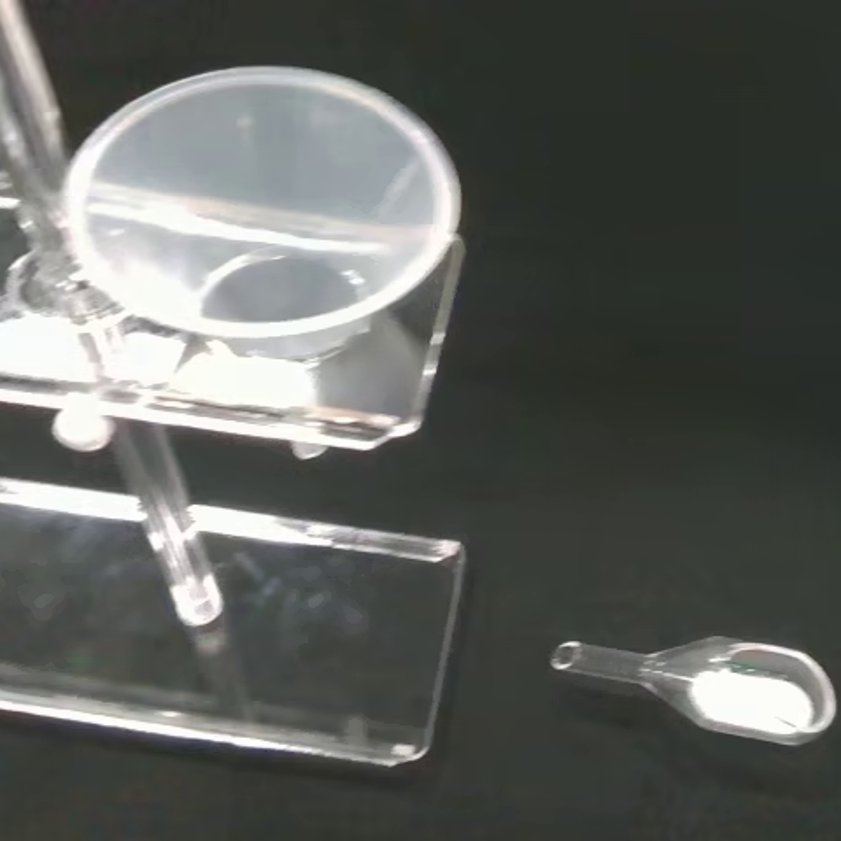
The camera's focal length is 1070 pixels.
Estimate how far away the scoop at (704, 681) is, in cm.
40.6
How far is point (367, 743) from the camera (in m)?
0.398
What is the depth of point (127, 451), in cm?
33.5
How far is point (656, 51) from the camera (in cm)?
71.0
